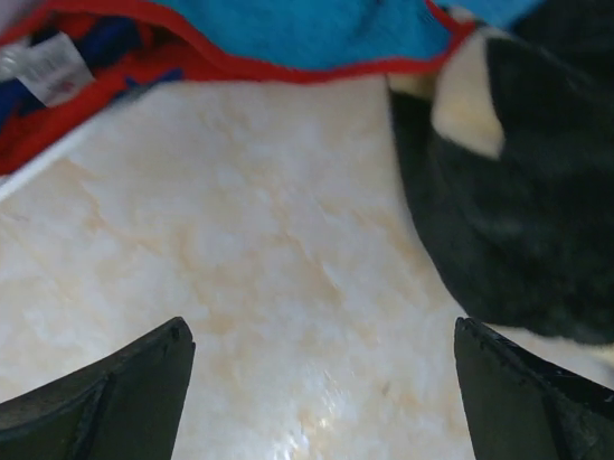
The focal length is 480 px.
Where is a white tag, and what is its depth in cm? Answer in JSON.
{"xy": [55, 75], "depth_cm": 22.3}
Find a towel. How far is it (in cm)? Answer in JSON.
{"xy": [92, 49], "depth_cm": 22.7}
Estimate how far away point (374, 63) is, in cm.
22.8
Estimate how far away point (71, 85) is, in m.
0.229
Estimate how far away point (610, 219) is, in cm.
19.2
